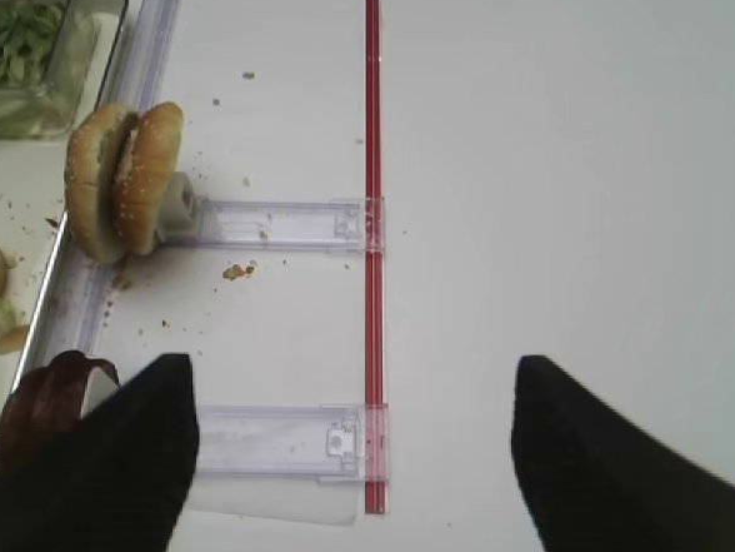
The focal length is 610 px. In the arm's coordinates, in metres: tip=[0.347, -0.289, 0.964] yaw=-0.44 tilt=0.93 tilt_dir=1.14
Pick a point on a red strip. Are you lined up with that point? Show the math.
Red strip: pixel (375, 488)
Spot straight below the gripper: (356, 529)
Offset right in the picture ≈ 0.009 m
Offset up in the picture ≈ 0.018 m
Picture right, in the arm's axes = (cos(yaw), sin(yaw)) = (cos(-0.44), sin(-0.44)) = (0.905, -0.426)
Picture up, in the arm's axes = (-sin(yaw), cos(yaw)) = (0.426, 0.905)
Move = offset right * picture right + offset up * picture up = 0.009 * (0.905, -0.426) + 0.018 * (0.426, 0.905) = (0.016, 0.012) m
New position = tip + move = (0.347, -0.289) + (0.016, 0.012) = (0.363, -0.277) m
Distance to move = sqrt(0.016^2 + 0.012^2) = 0.02000 m
Lined up (within 0.02 m)? 0.02000 >= 0.02, so no
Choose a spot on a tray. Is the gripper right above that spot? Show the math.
Tray: pixel (9, 207)
Spot straight below the gripper: (356, 529)
Offset right in the picture ≈ -0.220 m
Offset up in the picture ≈ 0.184 m
Picture right, in the arm's axes = (cos(yaw), sin(yaw)) = (cos(-0.44), sin(-0.44)) = (0.905, -0.426)
Picture up, in the arm's axes = (-sin(yaw), cos(yaw)) = (0.426, 0.905)
Move = offset right * picture right + offset up * picture up = -0.220 * (0.905, -0.426) + 0.184 * (0.426, 0.905) = (-0.121, 0.260) m
New position = tip + move = (0.347, -0.289) + (-0.121, 0.260) = (0.226, -0.029) m
Distance to move = sqrt((-0.121)^2 + 0.260^2) = 0.287 m
Lined up (within 0.02 m)? 0.287 >= 0.02, so no
